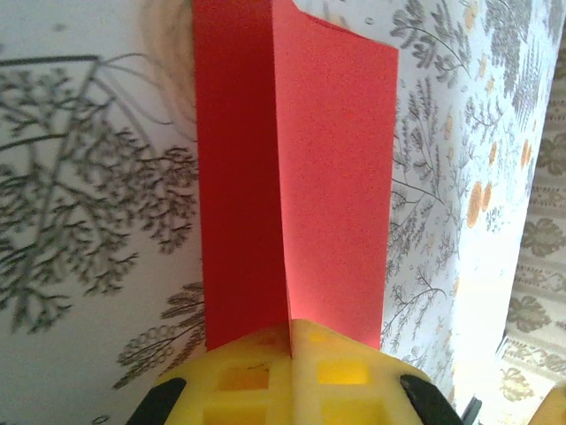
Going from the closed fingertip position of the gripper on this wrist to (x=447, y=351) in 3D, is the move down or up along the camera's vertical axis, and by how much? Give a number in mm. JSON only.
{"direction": "down", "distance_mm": 84}

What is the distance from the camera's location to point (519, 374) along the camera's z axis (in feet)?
2.030

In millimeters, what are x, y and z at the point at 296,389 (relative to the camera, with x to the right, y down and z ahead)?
(2, 31, 61)

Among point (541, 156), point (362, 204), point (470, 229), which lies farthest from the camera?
point (541, 156)

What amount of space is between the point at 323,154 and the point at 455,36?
131mm

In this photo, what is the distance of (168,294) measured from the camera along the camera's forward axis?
78 millimetres

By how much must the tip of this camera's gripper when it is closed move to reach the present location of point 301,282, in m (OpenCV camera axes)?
(0.003, -0.012, 0.019)

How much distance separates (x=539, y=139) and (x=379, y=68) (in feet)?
1.652

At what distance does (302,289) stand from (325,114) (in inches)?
2.22

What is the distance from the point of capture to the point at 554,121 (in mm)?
551

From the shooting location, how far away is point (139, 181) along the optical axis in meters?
0.068

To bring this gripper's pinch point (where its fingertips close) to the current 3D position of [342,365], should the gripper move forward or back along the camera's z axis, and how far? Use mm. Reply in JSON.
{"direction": "back", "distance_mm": 22}

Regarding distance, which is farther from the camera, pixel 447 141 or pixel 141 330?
pixel 447 141

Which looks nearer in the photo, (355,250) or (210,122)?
(210,122)

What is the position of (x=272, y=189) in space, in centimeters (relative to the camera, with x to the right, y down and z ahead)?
(-0.3, -0.6, 9.0)

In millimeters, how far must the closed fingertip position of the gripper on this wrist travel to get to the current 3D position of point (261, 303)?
13

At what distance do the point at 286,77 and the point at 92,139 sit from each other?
5.2 cm

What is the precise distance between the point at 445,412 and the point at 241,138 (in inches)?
2.65

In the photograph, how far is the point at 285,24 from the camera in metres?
0.089

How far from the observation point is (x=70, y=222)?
0.197 ft

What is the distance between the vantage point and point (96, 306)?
6.6cm

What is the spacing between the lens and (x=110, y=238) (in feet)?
0.216

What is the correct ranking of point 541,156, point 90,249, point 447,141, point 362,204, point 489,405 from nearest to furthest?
point 90,249, point 362,204, point 447,141, point 541,156, point 489,405

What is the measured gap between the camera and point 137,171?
68 mm

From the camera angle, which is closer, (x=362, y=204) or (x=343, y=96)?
(x=343, y=96)

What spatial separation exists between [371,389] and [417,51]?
144 mm

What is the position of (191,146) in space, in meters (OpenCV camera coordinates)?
(-0.021, -0.015, 0.076)
